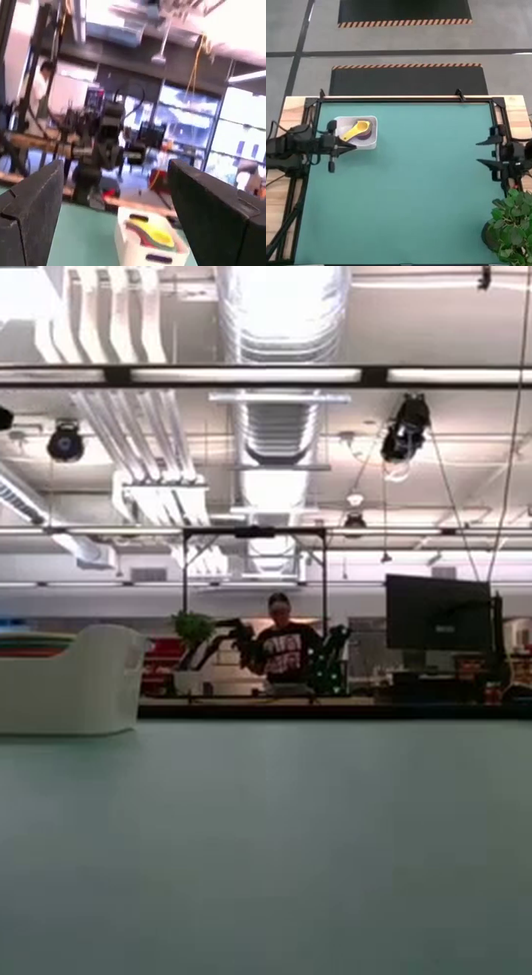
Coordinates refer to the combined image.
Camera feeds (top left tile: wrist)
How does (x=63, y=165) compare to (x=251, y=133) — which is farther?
(x=251, y=133)

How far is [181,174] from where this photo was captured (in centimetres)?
9.7

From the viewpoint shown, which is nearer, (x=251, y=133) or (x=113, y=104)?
(x=113, y=104)

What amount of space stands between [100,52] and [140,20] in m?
1.038

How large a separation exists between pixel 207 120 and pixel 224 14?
1.922 meters

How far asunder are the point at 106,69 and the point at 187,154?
227.5cm

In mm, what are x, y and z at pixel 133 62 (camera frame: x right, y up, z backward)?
(-8, 1362, -4745)

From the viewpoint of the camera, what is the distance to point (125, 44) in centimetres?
467.7

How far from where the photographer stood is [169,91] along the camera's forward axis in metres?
4.879

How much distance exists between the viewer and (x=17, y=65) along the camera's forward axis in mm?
3154

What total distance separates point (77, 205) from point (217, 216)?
0.804m

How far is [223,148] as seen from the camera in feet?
16.671

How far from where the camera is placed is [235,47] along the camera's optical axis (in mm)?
4759

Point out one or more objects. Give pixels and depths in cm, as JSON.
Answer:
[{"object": "basket", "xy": [148, 244], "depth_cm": 53.9}]

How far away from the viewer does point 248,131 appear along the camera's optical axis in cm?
515.4

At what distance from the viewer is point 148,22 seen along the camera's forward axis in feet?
13.039

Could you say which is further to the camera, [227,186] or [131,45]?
[131,45]

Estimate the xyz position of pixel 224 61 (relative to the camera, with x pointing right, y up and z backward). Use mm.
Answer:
(1776, 1399, -5047)
